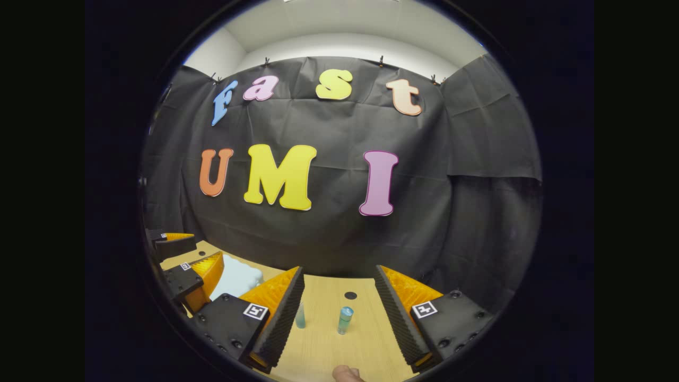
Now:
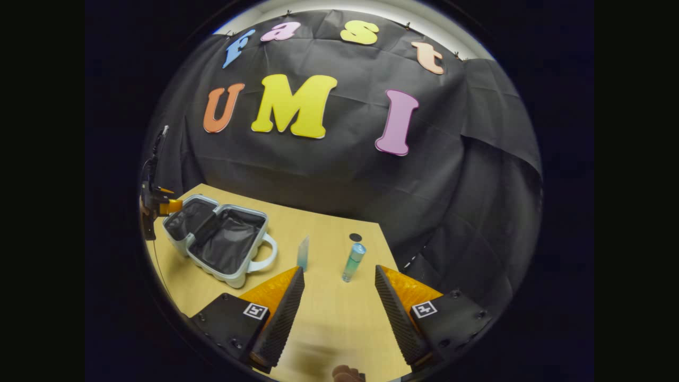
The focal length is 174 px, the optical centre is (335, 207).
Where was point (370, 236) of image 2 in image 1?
[365, 293]
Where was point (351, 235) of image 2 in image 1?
[346, 294]
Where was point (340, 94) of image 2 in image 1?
[320, 164]
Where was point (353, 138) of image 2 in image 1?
[337, 208]
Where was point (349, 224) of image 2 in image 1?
[344, 283]
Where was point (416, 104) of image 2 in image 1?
[395, 159]
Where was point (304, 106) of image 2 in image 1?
[289, 179]
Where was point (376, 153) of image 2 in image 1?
[361, 217]
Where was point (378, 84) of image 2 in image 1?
[356, 146]
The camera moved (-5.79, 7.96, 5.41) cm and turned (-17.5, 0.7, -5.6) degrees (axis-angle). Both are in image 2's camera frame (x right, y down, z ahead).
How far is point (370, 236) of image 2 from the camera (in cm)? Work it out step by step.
Match in image 1: (365, 293)
Lens distortion: too large to triangulate
Estimated depth ≈ 73.3 cm
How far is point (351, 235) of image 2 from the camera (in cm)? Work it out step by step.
Match in image 1: (346, 294)
Lens distortion: too large to triangulate
Estimated depth ≈ 71.4 cm
